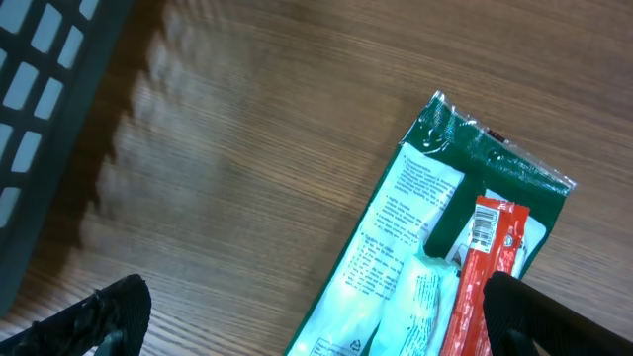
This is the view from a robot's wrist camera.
If the photo were rotated 90 degrees clockwise, which would be further left: the green pack at pixel column 456, row 163 or the red packet at pixel column 497, row 227? the red packet
Pulling the red packet at pixel column 497, row 227 toward the side edge of the photo it's farthest from: right or left? left
If the screen darkens row by row starting at the top, which of the green pack at pixel column 456, row 163 or the red packet at pixel column 497, row 227 goes dark first? the green pack
Would it be wrong to say the red packet at pixel column 497, row 227 is in the right half of the picture? no
Does the right side of the frame lie nearer to the green pack at pixel column 456, row 163 than the left side does? yes
